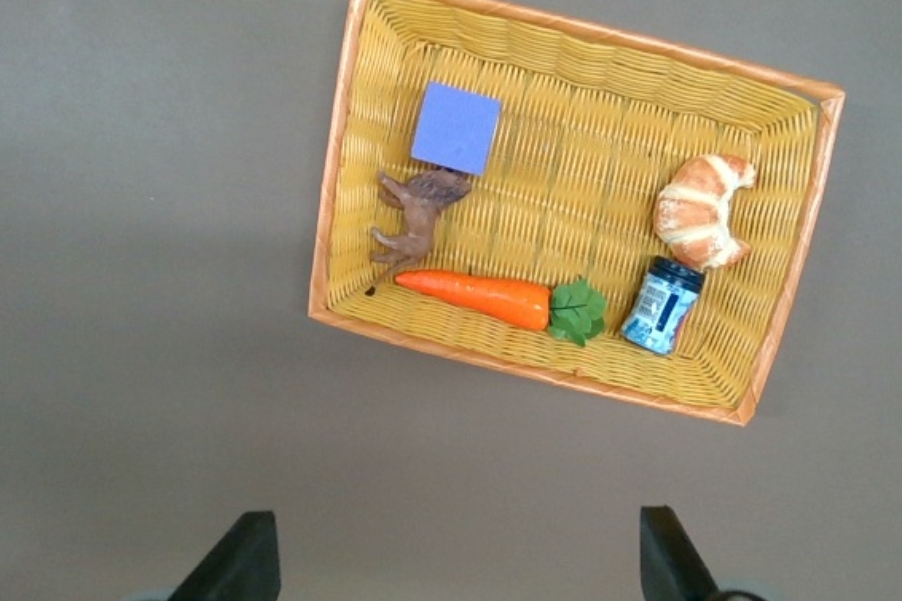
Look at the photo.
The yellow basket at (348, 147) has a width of 39 centimeters.
